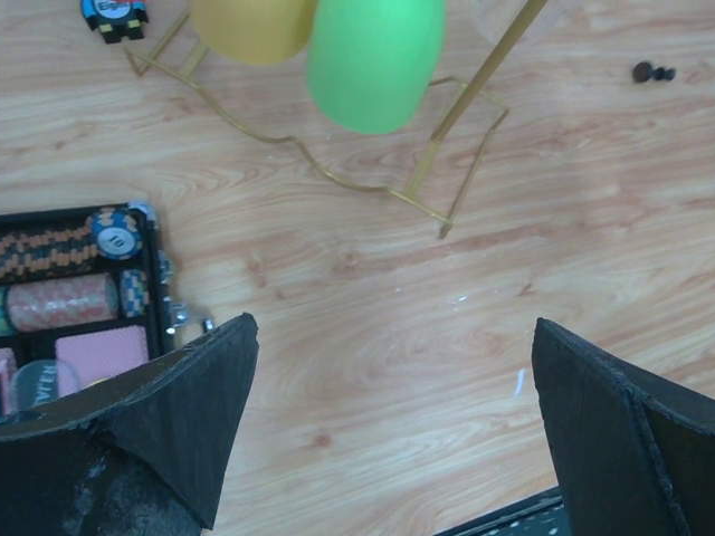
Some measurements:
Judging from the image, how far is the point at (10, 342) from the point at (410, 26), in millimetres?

389 mm.

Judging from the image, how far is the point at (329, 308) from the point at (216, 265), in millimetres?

113 mm.

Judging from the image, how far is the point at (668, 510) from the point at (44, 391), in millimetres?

447 mm.

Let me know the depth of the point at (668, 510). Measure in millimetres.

72 mm.

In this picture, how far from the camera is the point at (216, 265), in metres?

0.465 m.

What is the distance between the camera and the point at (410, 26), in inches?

10.1 in.

